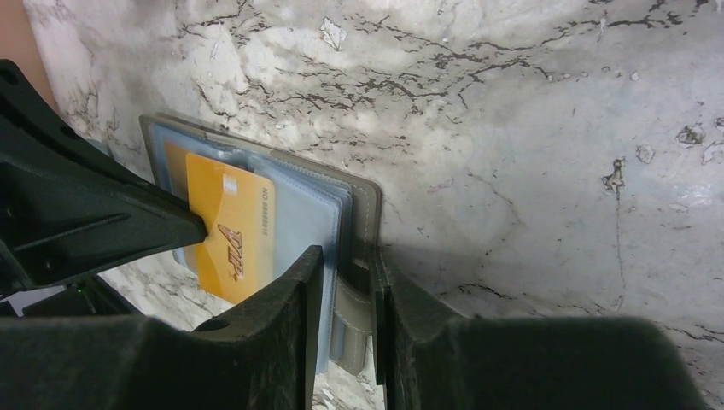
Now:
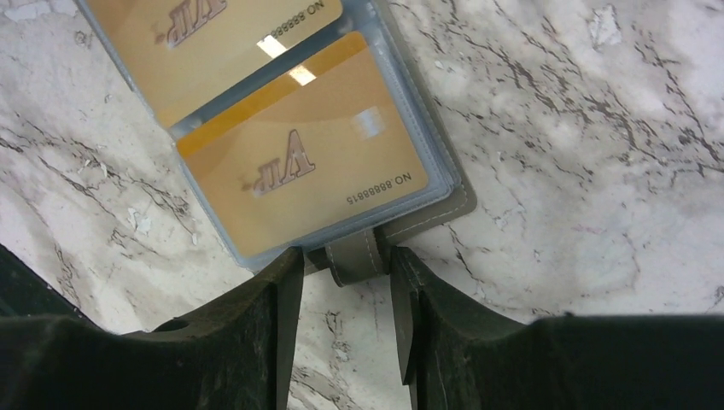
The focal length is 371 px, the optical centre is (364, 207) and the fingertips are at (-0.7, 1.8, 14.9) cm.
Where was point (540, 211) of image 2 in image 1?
[396, 191]
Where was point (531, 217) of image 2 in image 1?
[394, 200]
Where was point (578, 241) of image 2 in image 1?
[441, 201]
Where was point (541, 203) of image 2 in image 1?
[393, 184]
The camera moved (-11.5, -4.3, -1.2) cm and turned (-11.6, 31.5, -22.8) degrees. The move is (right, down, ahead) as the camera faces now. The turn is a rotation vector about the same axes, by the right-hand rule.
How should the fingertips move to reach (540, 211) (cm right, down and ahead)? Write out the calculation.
Same point in image 1: (396, 191)
Lens distortion: small
With the camera's turn undone = (396, 191) rotated by (11.6, -31.5, 22.8) degrees = (203, 79)
Shift in x = 203 - 540 = -337 px
Pixels from centre = 203 - 364 = -161 px
Depth = (focal length * move right - pixels from centre * move ahead) / shift = (371 * (-11.5) - (-161) * (-1.2)) / (-337) = (-4266.5 - 193.2) / (-337) = -4459.7 / (-337) = 13.2 cm
Right of the camera = (x - centre x) * depth / focal length = (540 - 364) * 13.2 / 371 = 6.3 cm
Down from the camera = (y - centre y) * depth / focal length = (211 - 207) * 13.2 / 371 = 0.1 cm
Offset = (right, down, depth) - fingertips = (6.3, 0.1, 13.2) - (-0.7, 1.8, 14.9) = (7.0, -1.7, -1.7) cm
Between the fingers? no
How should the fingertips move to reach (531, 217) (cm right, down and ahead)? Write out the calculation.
Same point in image 1: (394, 200)
Lens distortion: small
With the camera's turn undone = (394, 200) rotated by (11.6, -31.5, 22.8) degrees = (197, 88)
Shift in x = 197 - 531 = -334 px
Pixels from centre = 197 - 364 = -167 px
Depth = (focal length * move right - pixels from centre * move ahead) / shift = (371 * (-11.5) - (-167) * (-1.2)) / (-334) = (-4266.5 - 200.4) / (-334) = -4466.9 / (-334) = 13.4 cm
Right of the camera = (x - centre x) * depth / focal length = (531 - 364) * 13.4 / 371 = 6.0 cm
Down from the camera = (y - centre y) * depth / focal length = (217 - 207) * 13.4 / 371 = 0.4 cm
Offset = (right, down, depth) - fingertips = (6.0, 0.4, 13.4) - (-0.7, 1.8, 14.9) = (6.7, -1.4, -1.5) cm
Between the fingers? no
